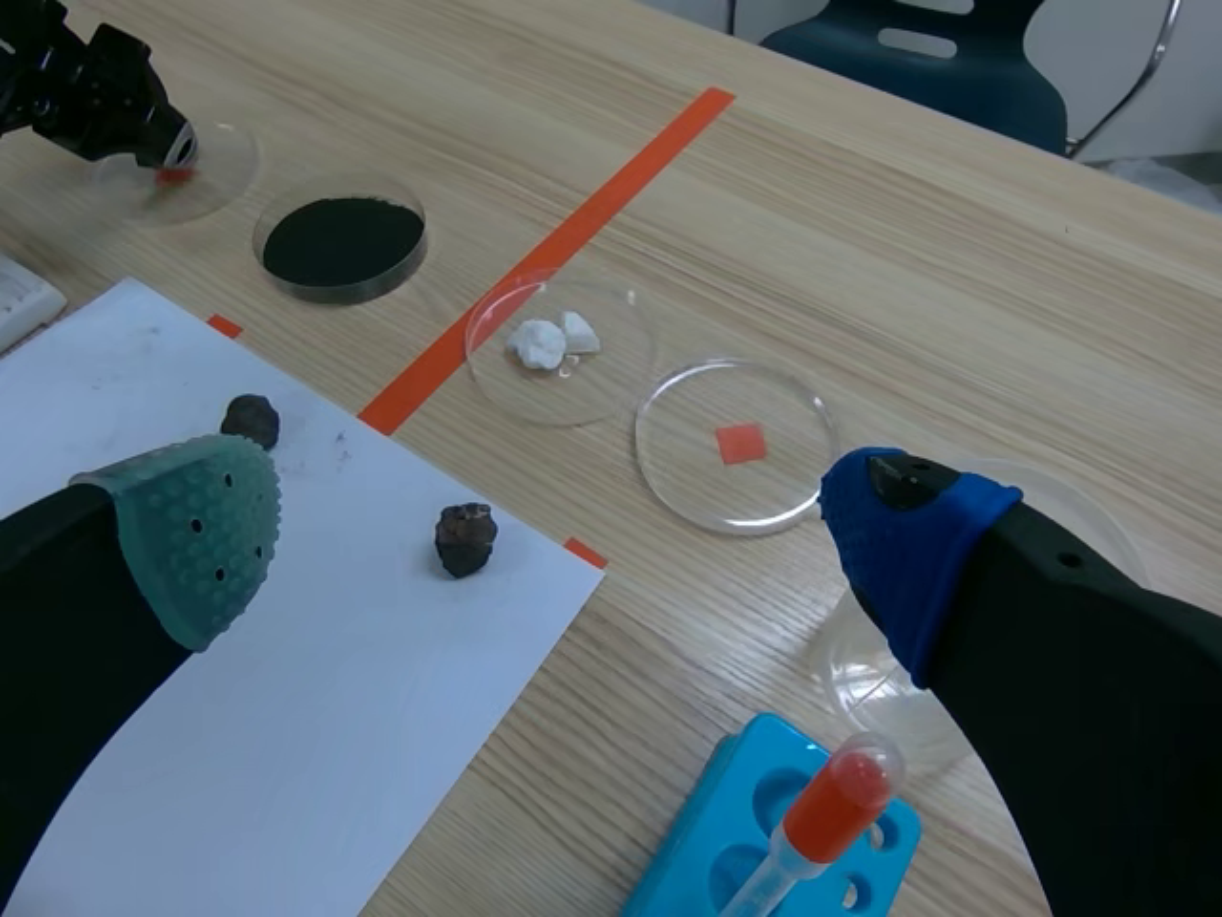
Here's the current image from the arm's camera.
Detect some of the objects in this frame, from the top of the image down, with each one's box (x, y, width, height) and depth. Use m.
dark blue chair: [762, 0, 418, 155]; 0.859 m
clear petri dish: [92, 120, 170, 105]; 0.444 m
clear petri dish: [252, 174, 176, 132]; 0.399 m
white plastic device: [0, 254, 67, 99]; 0.362 m
clear petri dish: [464, 275, 191, 151]; 0.352 m
white paper sheet: [0, 281, 601, 636]; 0.264 m
white chalk piece: [561, 311, 40, 44]; 0.358 m
white chalk piece: [506, 319, 59, 52]; 0.351 m
clear petri dish: [634, 359, 206, 176]; 0.335 m
dark brown rock: [220, 394, 61, 57]; 0.322 m
clear petri dish: [811, 458, 337, 314]; 0.281 m
dark brown rock: [435, 502, 63, 77]; 0.292 m
plastic dropper: [720, 734, 185, 183]; 0.143 m

